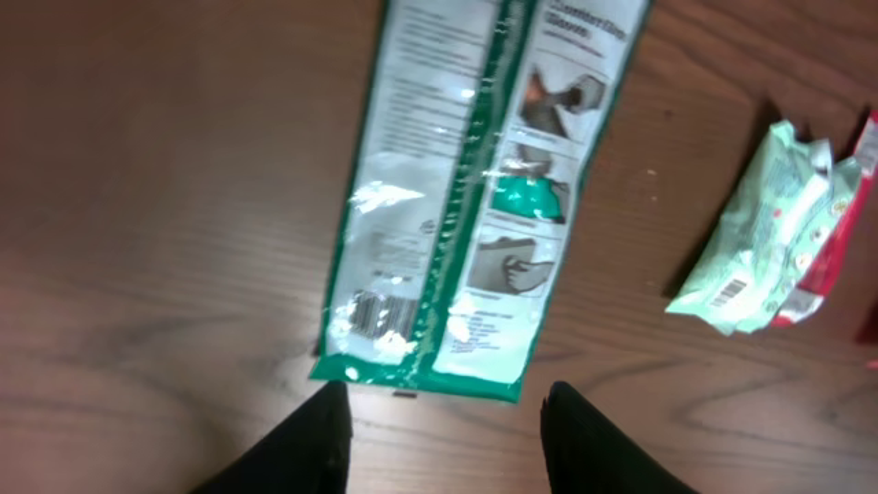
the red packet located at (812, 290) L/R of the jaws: right
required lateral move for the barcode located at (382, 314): left
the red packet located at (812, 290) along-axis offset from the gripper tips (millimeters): 189
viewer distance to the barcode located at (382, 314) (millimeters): 261
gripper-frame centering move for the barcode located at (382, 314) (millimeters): 35 to the left / 78 down
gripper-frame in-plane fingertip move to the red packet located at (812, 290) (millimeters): 254 to the right / 87 down
